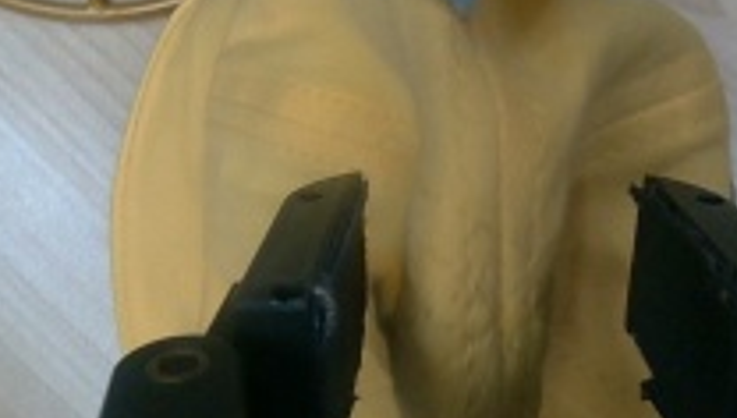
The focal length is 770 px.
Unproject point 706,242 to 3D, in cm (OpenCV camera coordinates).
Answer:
(3.7, 0.4, 8.1)

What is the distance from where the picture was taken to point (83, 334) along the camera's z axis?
0.225m

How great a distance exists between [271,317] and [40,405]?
17.9cm

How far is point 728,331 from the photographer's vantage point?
73mm

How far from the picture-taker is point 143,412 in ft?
0.209

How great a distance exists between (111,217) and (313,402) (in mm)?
162

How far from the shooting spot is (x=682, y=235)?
8.5 cm

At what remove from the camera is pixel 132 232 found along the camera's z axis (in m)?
0.221

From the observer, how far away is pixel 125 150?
0.222m

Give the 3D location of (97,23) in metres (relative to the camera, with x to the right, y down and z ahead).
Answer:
(-0.077, -0.054, 0.227)

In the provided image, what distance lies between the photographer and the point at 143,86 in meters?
0.221

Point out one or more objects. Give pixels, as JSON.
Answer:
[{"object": "yellow cloth hat", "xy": [473, 242]}]

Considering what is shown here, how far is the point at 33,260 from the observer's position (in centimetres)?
22.6

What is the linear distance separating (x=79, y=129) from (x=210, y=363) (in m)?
0.175
